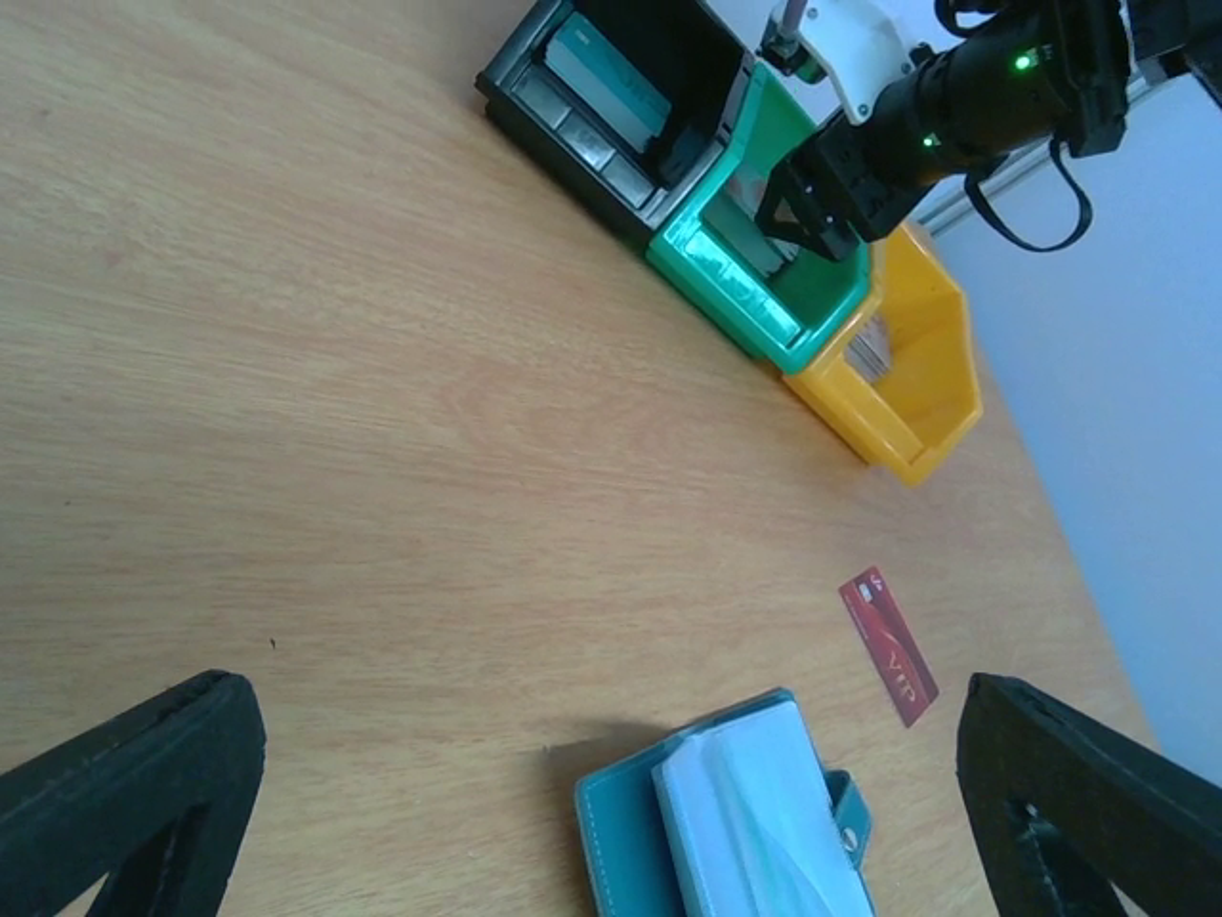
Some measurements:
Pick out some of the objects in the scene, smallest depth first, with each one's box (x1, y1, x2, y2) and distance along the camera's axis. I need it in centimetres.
teal leather wallet: [575, 690, 873, 917], 29.6 cm
green plastic bin: [647, 63, 871, 374], 44.1 cm
red bank card: [840, 567, 939, 726], 44.3 cm
yellow plastic bin: [783, 225, 981, 485], 51.8 cm

